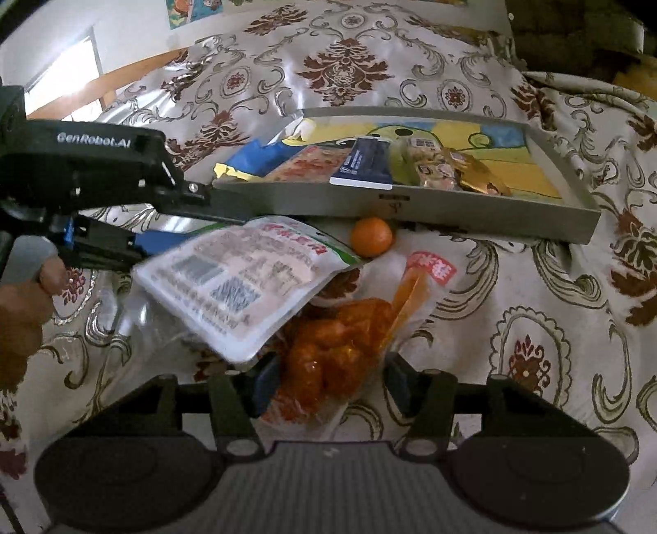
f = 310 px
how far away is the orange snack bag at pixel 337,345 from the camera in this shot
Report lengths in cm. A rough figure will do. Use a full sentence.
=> The orange snack bag at pixel 337,345 is at a depth of 14 centimetres.
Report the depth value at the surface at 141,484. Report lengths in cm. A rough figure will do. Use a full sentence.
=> The camera sees the surface at 141,484 at a depth of 4 centimetres.
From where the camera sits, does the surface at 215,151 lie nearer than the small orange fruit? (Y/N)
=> N
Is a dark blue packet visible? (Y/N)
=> Y
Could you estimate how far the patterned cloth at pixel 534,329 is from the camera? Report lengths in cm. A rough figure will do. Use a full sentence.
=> Seen from the camera, the patterned cloth at pixel 534,329 lies at a depth of 16 centimetres.
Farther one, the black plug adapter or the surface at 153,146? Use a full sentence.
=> I can't see the black plug adapter here.
